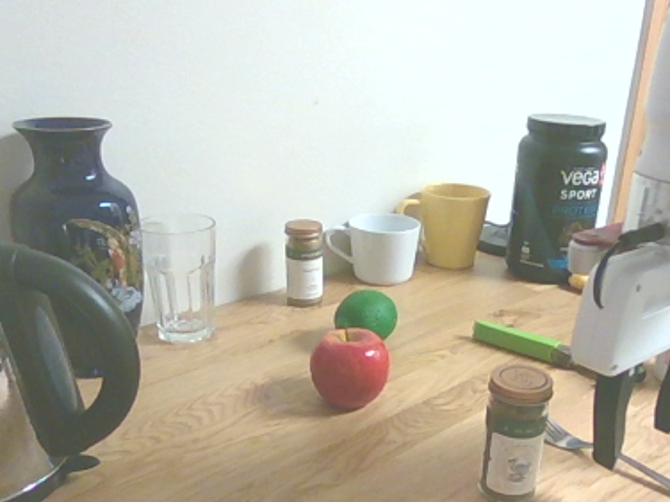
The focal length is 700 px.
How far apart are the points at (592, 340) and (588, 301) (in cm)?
2.7
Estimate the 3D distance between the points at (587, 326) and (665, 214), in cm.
9.2
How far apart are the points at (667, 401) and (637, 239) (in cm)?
19.8
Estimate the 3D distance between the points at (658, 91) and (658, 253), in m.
0.106
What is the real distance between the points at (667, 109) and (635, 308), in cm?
13.1
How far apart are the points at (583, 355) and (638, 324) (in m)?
0.042
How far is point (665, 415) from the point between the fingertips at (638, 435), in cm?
4.1
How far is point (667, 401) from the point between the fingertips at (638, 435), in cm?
4.4
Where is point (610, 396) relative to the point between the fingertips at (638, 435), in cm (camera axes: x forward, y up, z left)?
-5.7, 3.8, 4.1
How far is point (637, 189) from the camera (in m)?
0.487
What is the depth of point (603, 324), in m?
0.462
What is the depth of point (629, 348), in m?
0.475
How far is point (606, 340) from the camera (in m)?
0.461
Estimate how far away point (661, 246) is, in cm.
47.7
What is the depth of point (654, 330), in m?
0.490
